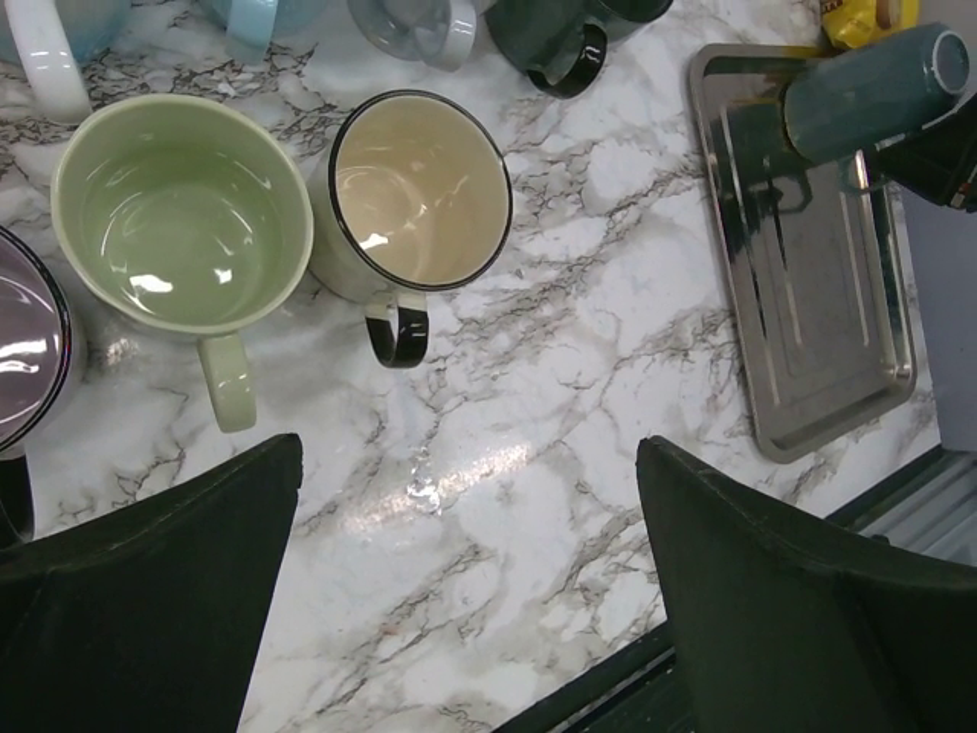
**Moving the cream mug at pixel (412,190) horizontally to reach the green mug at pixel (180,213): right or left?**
left

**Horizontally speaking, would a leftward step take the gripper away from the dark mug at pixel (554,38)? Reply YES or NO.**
YES

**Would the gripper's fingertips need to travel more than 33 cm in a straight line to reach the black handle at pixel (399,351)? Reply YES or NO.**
NO

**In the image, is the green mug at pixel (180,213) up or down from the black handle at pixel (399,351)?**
up

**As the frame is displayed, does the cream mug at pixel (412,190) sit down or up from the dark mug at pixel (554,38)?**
down

